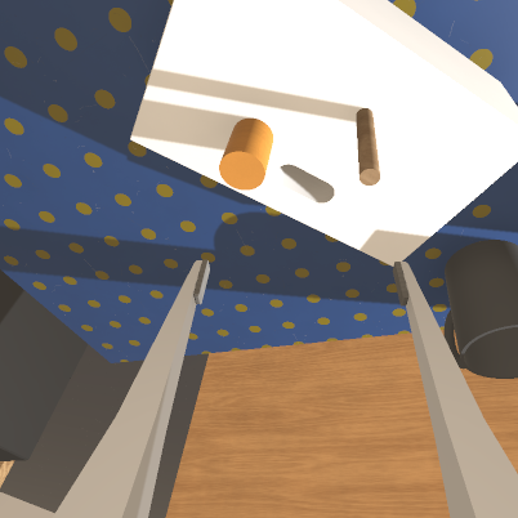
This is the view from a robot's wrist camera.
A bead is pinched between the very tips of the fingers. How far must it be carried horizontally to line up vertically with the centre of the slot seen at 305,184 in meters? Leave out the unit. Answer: 0.038
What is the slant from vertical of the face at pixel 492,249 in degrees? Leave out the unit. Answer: 3
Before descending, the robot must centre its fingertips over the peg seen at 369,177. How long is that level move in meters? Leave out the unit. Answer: 0.029
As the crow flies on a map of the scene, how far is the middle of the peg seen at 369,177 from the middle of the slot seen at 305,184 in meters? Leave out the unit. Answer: 0.057
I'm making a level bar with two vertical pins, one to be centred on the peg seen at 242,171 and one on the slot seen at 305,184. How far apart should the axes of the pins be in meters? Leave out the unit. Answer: 0.044
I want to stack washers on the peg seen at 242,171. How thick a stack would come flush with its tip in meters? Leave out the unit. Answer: 0.035
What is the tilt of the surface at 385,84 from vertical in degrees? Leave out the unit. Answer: 90
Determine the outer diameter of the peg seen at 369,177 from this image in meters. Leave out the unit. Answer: 0.009
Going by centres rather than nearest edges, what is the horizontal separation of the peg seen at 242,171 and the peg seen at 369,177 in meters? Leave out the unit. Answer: 0.064
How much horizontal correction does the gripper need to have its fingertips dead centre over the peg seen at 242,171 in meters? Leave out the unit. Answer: 0.036
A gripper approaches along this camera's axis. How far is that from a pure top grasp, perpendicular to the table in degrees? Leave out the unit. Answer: 48
